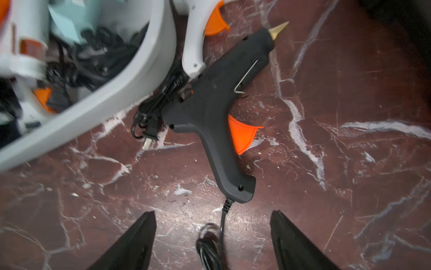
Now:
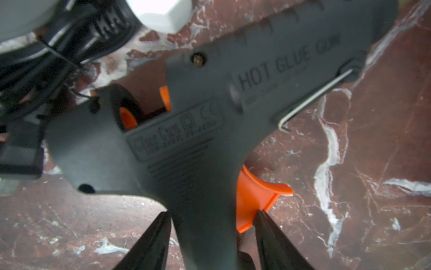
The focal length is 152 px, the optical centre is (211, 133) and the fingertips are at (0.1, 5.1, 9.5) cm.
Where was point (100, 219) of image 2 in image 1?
[176, 173]
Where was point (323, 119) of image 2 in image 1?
[282, 96]
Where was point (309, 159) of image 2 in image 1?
[282, 120]
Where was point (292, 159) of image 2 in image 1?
[271, 122]
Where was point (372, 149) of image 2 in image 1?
[322, 107]
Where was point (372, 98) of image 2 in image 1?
[307, 79]
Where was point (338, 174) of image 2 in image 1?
[304, 126]
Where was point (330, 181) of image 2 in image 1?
[301, 131]
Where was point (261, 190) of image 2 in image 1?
[244, 128]
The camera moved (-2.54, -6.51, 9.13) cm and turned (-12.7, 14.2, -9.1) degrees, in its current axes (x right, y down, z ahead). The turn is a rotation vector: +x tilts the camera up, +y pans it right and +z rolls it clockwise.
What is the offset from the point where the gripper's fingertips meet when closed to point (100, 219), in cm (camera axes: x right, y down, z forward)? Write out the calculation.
Match in image 1: (176, 173)
Lens distortion: small
With the camera's turn undone = (176, 173) rotated by (12.7, -14.2, 9.1) degrees = (131, 131)
Shift in y = 131 − 219 = -88 px
Pixels from centre = 131 − 133 = -2 px
Depth = (focal length × move down − pixels from centre × move ahead) ÷ shift = (152 × (-6.51) − (-2) × 9.13) ÷ (-88) = (-989.52 − (-18.26)) ÷ (-88) = -971.26 ÷ (-88) = 11.0 cm
Right of the camera ≈ -8.1 cm
Down from the camera ≈ 5.9 cm
From the fingertips = (right, down, depth) − fingertips = (-8.1, 5.9, 11.0) − (0.1, 5.1, 9.5) = (-8.2, 0.8, 1.5) cm
Would the fingertips close on that exact spot? no
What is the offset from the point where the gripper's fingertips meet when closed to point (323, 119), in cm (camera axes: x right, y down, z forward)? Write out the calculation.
Match in image 1: (282, 96)
Lens distortion: small
With the camera's turn undone = (282, 96) rotated by (12.7, -14.2, 9.1) degrees = (251, 72)
Shift in x = 251 − 323 = -72 px
Pixels from centre = 251 − 211 = 40 px
Depth = (focal length × move right − pixels from centre × move ahead) ÷ shift = (152 × (-2.54) − 40 × 9.13) ÷ (-72) = (-386.08 − 365.2) ÷ (-72) = -751.28 ÷ (-72) = 10.4 cm
Right of the camera = (x − centre x) × depth ÷ focal length = (323 − 211) × 10.4 ÷ 152 = 7.7 cm
Down from the camera = (y − centre y) × depth ÷ focal length = (119 − 133) × 10.4 ÷ 152 = -1.0 cm
From the fingertips = (right, down, depth) − fingertips = (7.7, -1.0, 10.4) − (0.1, 5.1, 9.5) = (7.6, -6.1, 0.9) cm
Would the fingertips close on that exact spot? no
